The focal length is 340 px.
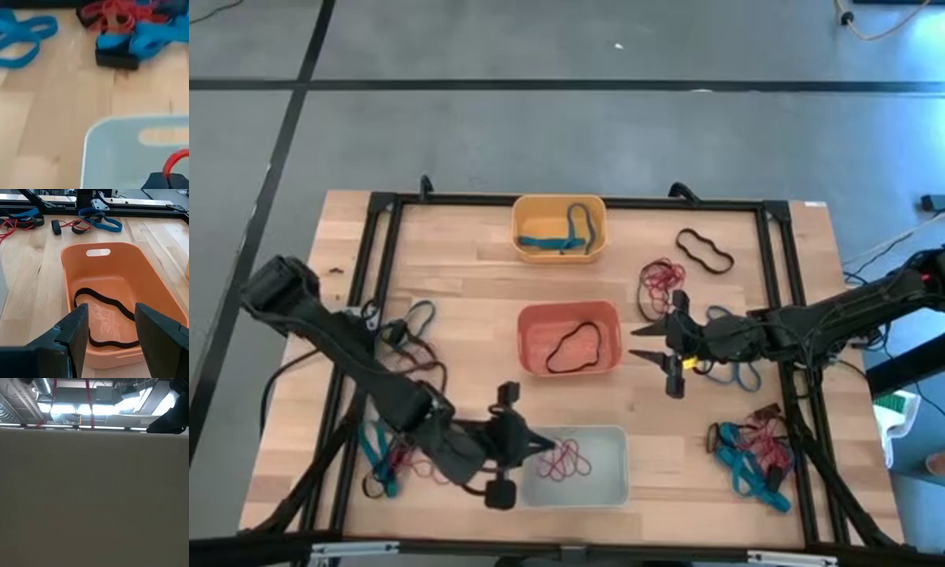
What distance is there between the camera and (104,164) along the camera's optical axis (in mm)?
278

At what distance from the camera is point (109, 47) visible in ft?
1.48

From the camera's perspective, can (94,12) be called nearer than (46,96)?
No

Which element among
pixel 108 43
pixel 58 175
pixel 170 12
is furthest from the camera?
pixel 170 12

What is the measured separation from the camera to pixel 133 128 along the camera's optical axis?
0.27 m

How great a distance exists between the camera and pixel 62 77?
0.44m

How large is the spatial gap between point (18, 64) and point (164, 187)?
39.4cm

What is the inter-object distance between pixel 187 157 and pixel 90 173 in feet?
0.30

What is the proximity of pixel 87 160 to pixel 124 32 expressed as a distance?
26.7 centimetres

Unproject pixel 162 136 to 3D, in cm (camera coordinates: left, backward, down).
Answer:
(-7.2, -35.3, 4.5)

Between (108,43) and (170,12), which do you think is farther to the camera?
(170,12)

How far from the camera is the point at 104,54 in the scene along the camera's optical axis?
0.44 m

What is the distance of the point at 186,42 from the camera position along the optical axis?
0.47 meters

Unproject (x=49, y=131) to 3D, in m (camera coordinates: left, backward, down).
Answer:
(0.048, -0.375, 0.041)

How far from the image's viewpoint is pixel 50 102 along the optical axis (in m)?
0.41

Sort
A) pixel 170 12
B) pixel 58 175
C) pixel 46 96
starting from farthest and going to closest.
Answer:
pixel 170 12 → pixel 46 96 → pixel 58 175

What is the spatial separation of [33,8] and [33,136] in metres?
0.28

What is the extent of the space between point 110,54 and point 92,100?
0.07 m

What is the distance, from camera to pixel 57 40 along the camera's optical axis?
0.51m

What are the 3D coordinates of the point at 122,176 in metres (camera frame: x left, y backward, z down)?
(-0.025, -0.302, 0.074)

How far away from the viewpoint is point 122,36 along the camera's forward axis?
1.520 ft

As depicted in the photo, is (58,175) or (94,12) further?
(94,12)

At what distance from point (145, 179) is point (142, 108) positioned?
0.10m
